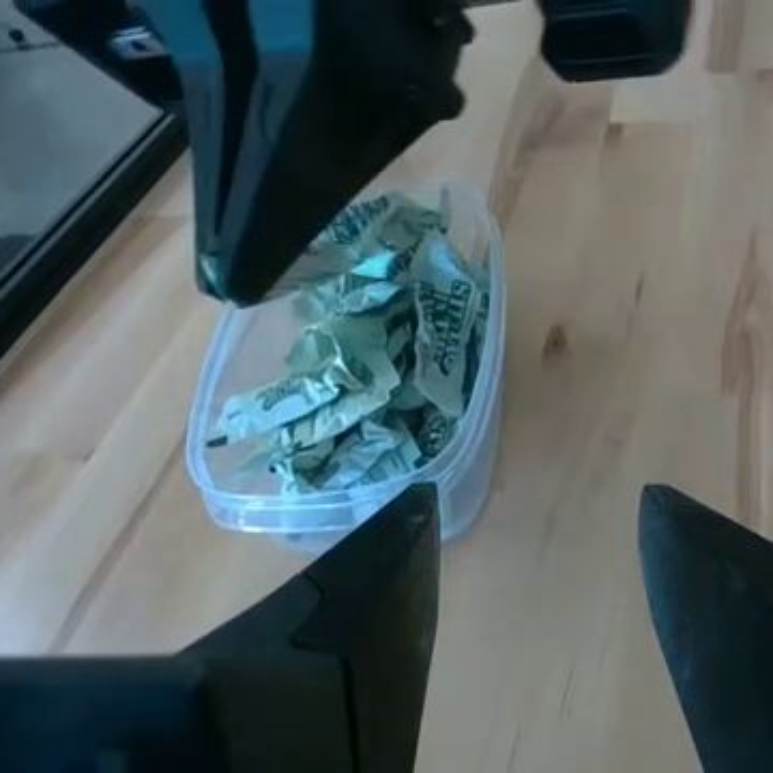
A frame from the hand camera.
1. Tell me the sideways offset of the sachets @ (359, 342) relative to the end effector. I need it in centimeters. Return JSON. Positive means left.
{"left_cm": 4.8}
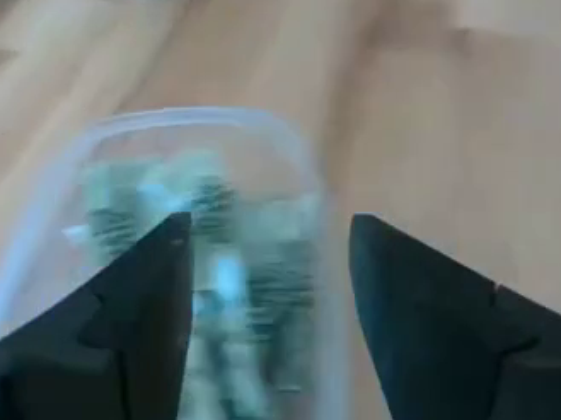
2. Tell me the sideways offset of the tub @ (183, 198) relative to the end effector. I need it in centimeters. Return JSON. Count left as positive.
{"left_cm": 2.2}
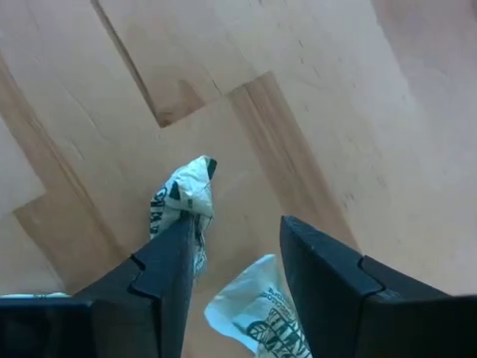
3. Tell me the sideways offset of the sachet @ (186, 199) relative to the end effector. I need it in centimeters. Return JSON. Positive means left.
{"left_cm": 1.9}
